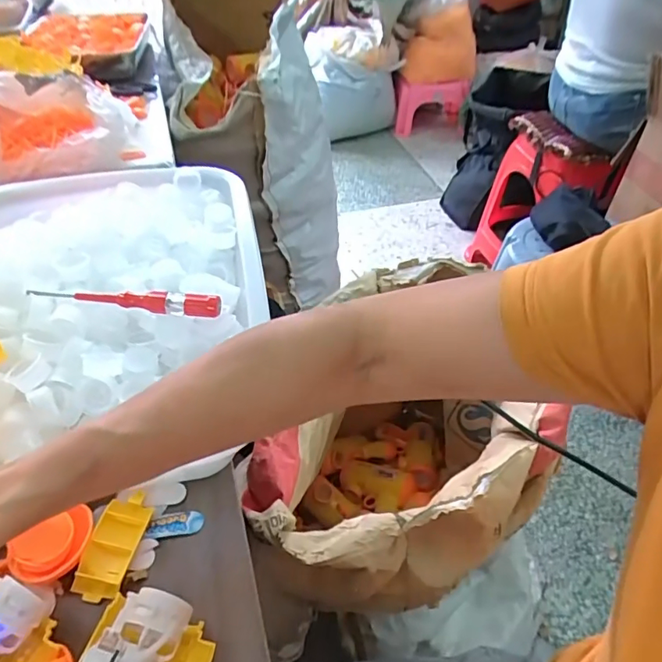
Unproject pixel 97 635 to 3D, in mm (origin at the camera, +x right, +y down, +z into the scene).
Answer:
(-134, 174, 292)

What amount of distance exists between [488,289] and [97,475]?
0.216 m

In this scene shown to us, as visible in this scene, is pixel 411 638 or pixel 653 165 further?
pixel 653 165

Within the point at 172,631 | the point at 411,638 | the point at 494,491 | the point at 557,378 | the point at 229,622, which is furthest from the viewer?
the point at 411,638

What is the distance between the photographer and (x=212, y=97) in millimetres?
1160

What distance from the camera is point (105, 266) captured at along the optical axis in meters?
0.443

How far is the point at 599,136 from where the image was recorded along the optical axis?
4.330ft

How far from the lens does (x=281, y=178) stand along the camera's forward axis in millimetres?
1086

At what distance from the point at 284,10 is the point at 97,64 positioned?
386 millimetres

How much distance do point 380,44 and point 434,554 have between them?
253.7cm

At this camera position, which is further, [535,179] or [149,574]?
[535,179]

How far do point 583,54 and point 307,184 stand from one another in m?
0.806

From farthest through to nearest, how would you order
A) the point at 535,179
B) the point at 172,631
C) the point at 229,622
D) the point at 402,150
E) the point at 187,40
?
1. the point at 402,150
2. the point at 535,179
3. the point at 187,40
4. the point at 229,622
5. the point at 172,631

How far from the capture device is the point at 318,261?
1.392 metres

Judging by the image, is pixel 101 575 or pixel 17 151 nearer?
pixel 101 575

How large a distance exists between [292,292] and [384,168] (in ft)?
4.313

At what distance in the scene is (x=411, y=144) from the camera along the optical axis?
8.696 feet

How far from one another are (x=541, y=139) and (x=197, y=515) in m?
1.486

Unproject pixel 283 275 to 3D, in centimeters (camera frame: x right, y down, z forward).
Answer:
(-12.1, -14.1, 130.7)

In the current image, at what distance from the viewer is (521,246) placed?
1178 millimetres

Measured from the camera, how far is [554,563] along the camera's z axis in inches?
42.56

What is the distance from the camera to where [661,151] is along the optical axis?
1.103 m

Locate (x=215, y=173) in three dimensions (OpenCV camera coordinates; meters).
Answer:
(-0.127, -0.172, 0.558)
